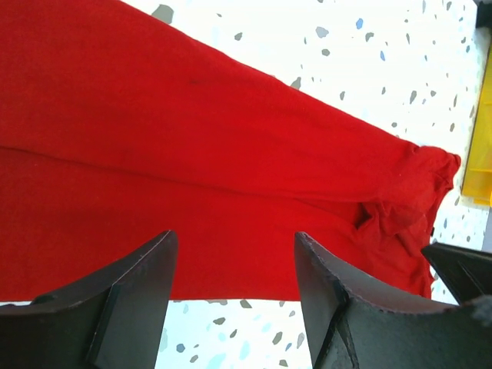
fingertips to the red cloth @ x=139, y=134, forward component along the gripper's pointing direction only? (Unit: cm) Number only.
9.8

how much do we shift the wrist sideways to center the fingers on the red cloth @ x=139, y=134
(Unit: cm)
7.4 to the left

